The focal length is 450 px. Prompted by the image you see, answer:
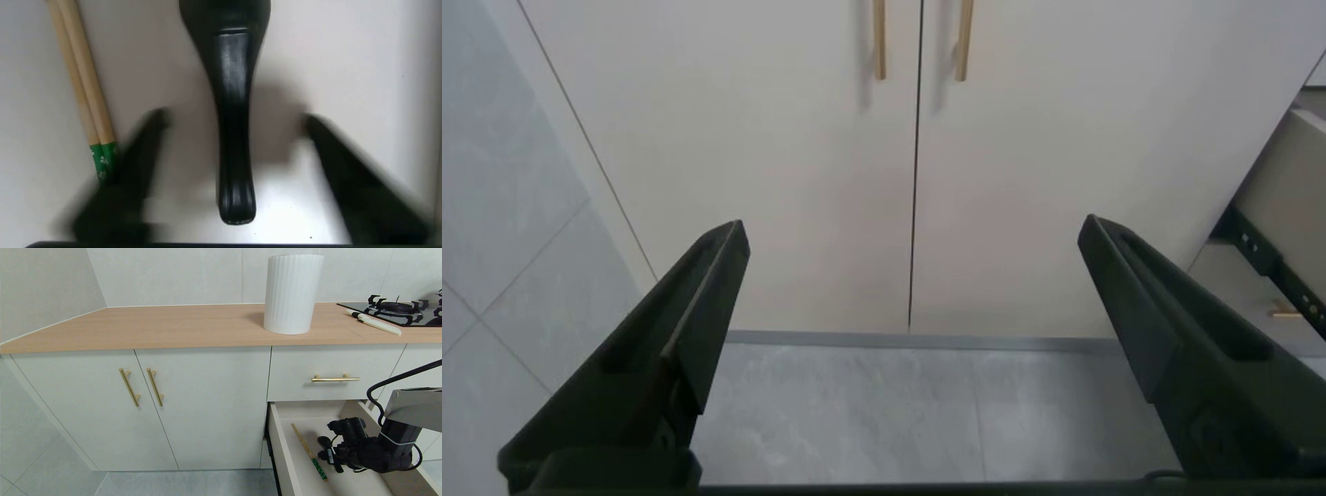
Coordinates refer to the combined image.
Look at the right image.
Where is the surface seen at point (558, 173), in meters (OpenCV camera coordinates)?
(-0.407, -0.107, 0.547)

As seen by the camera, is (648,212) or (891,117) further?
(648,212)

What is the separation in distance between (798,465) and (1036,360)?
0.47 m

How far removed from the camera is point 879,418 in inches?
30.64

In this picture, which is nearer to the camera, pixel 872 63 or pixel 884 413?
pixel 872 63

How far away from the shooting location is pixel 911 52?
463 mm

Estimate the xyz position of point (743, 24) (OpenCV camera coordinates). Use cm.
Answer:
(-14.3, -24.0, 44.8)

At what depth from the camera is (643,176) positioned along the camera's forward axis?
575 millimetres

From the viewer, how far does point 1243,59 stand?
44.9 centimetres

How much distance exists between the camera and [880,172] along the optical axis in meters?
0.56

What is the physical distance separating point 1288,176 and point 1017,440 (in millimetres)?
528

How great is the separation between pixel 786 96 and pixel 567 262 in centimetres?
36.2

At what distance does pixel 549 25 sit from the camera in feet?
1.50

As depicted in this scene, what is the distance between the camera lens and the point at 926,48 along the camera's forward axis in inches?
18.07

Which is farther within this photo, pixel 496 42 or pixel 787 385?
pixel 787 385

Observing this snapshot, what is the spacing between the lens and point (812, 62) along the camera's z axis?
0.47 m

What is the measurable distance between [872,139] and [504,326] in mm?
463
